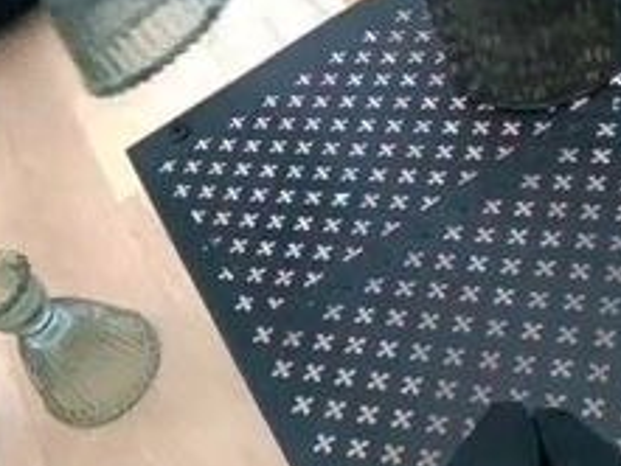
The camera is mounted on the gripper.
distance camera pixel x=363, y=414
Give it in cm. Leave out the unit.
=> 28.0
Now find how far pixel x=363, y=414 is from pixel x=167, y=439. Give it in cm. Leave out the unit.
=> 21.4
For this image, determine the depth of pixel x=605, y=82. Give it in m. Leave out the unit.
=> 0.312
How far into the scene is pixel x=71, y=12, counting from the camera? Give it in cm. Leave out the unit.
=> 34.1
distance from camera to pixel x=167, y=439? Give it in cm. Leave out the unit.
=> 47.0
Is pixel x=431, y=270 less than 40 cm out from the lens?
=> Yes.
